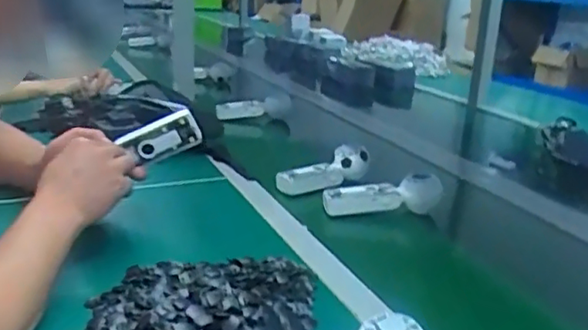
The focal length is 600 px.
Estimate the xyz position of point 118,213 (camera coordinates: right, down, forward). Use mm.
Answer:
(-232, 64, 793)

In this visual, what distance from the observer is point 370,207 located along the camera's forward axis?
847mm

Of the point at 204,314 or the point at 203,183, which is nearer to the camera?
the point at 204,314

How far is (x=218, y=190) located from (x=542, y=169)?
71.1 cm

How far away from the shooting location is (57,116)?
3.716 ft

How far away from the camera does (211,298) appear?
0.581 m

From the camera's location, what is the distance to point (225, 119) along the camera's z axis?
4.227 feet

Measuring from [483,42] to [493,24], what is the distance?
0.159ft

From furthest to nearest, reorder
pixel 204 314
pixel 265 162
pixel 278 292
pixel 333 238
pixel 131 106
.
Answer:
pixel 265 162, pixel 131 106, pixel 333 238, pixel 278 292, pixel 204 314

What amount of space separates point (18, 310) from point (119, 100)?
28.02 inches

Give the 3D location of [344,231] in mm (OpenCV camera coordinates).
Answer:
(72, 95, 851)

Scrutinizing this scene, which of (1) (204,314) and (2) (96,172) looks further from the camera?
(2) (96,172)

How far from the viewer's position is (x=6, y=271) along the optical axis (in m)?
0.503

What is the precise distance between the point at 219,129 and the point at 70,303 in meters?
0.591

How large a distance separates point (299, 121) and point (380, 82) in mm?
479

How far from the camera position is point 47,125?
3.793 ft

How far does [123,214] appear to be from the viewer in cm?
80.2

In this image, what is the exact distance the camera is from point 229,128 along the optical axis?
1304 millimetres

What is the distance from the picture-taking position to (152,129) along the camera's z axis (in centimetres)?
75.5

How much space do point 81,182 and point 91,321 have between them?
0.497 ft

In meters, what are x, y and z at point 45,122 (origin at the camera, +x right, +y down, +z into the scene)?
(-0.477, -0.082, 1.151)

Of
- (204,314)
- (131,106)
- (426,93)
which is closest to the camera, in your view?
(204,314)

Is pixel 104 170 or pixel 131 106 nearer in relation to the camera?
pixel 104 170
